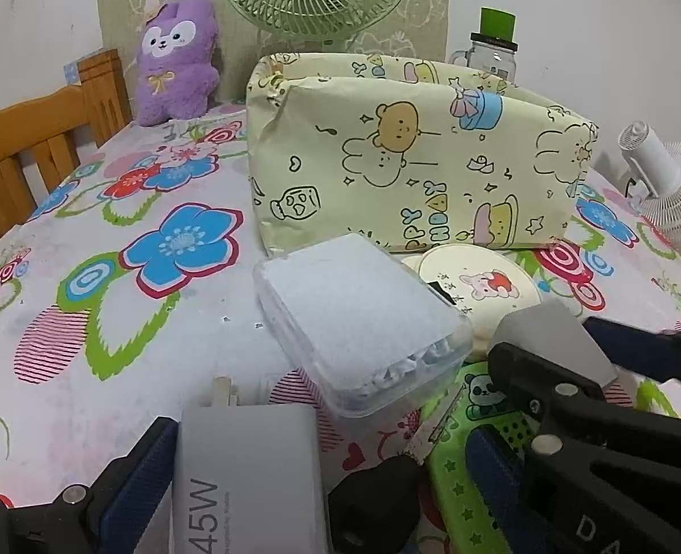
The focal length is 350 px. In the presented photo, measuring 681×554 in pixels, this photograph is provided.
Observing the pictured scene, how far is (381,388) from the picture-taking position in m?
0.100

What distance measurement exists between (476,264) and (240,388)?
0.453 feet

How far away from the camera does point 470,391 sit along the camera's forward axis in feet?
0.418

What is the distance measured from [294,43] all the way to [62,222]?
44.1 cm

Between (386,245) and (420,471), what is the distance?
0.121 meters

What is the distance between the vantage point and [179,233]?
217mm

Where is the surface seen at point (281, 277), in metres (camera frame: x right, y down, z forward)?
(-0.024, 0.000, 0.139)

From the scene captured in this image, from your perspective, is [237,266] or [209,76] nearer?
[237,266]

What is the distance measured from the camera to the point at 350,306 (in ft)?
0.409

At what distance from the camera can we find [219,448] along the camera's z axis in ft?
0.294

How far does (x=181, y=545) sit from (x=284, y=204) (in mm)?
145

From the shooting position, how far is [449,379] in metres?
0.124

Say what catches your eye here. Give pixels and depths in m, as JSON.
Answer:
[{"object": "green perforated case", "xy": [453, 464], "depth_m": 0.105}, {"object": "yellow cartoon-print storage box", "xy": [410, 162], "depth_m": 0.158}, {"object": "flowered table", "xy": [51, 357], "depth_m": 0.137}, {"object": "black key fob", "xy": [375, 506], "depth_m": 0.092}]

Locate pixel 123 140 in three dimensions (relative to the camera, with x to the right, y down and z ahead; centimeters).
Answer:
(-30.6, -21.0, 41.1)

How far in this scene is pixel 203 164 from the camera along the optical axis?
0.307 m

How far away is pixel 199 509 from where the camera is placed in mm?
75

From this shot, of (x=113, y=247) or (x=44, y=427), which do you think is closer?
(x=44, y=427)

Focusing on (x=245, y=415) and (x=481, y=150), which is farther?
(x=481, y=150)
